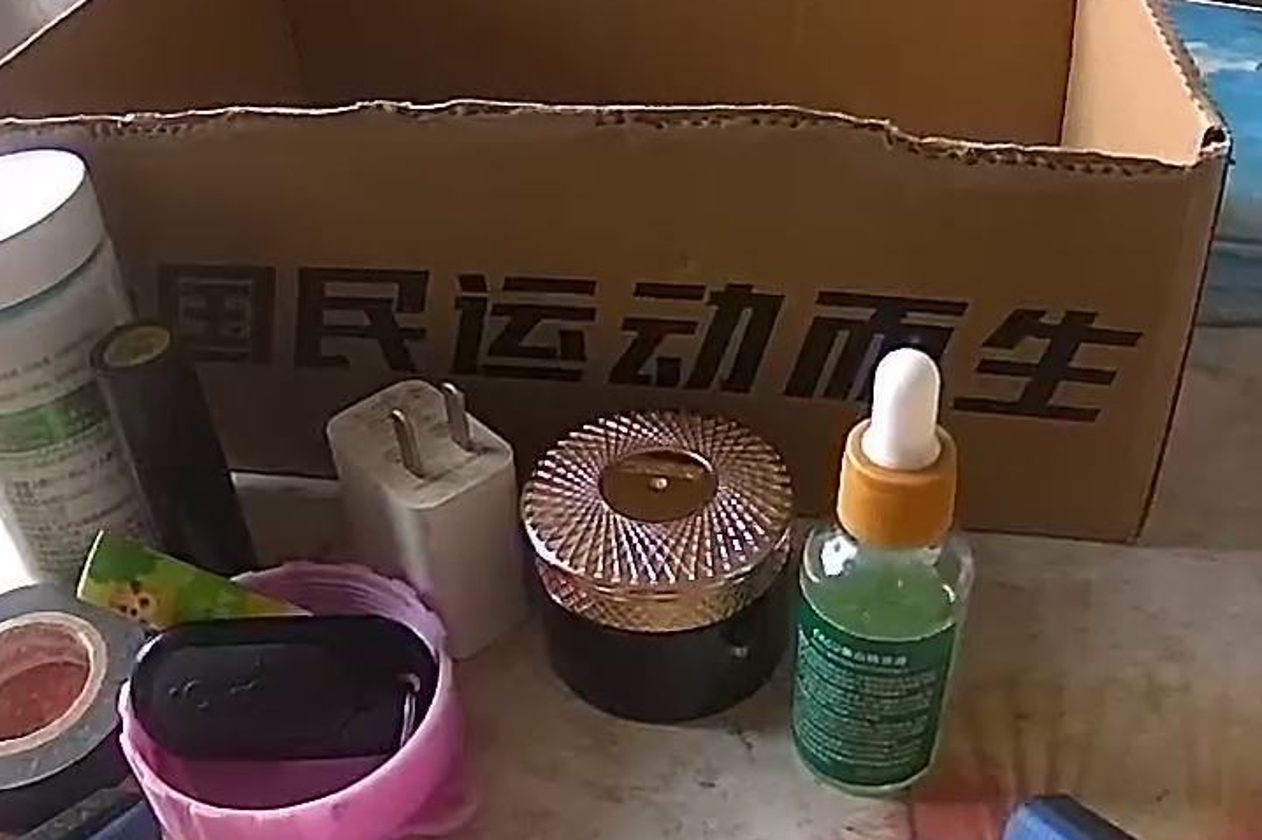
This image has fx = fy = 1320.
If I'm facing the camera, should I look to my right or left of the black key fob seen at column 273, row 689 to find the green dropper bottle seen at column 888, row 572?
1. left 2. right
1
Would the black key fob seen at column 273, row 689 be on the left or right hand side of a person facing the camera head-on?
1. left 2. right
2
